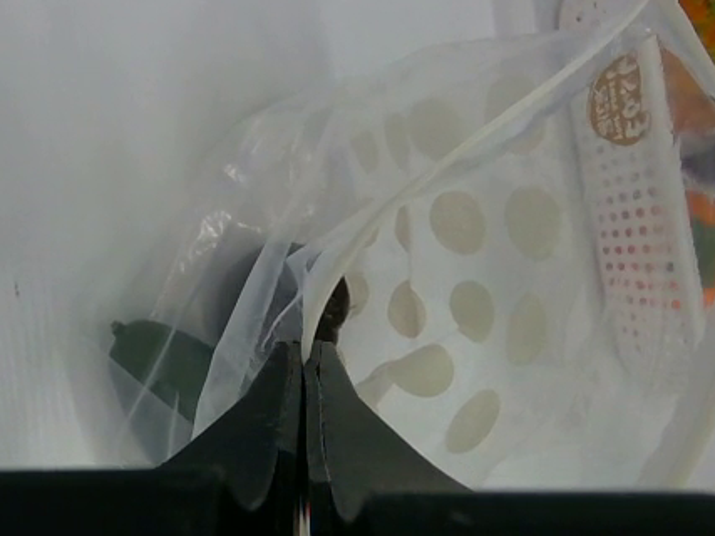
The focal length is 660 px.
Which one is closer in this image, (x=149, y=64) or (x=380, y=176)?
(x=149, y=64)

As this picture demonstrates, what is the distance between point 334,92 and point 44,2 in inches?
6.23

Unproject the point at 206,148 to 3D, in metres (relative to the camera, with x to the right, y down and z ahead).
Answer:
(-0.079, -0.062, 0.336)

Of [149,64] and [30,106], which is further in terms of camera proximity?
[149,64]

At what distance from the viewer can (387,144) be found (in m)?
0.394

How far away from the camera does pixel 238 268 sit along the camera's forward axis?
1.113 feet

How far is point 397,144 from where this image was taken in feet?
1.305

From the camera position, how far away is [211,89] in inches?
13.42

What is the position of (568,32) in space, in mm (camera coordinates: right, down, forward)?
(143, -161, 461)

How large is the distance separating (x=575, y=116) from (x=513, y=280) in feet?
0.424

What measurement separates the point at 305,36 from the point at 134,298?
17.8cm

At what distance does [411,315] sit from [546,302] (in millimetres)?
111

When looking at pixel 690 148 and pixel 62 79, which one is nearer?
pixel 62 79

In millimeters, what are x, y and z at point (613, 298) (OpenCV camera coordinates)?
(176, 21, 467)

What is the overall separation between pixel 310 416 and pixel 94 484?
6.8 cm

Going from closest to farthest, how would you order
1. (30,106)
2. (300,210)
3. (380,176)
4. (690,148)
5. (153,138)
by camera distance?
(30,106) → (153,138) → (300,210) → (380,176) → (690,148)

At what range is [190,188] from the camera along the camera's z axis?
13.00 inches

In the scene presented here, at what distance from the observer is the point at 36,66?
0.973ft

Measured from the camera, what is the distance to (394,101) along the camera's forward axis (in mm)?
397

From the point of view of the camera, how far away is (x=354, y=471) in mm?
78

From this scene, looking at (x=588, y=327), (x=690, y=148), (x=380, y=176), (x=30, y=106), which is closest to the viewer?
(x=30, y=106)

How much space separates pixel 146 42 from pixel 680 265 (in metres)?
0.349

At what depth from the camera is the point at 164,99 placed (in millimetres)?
327
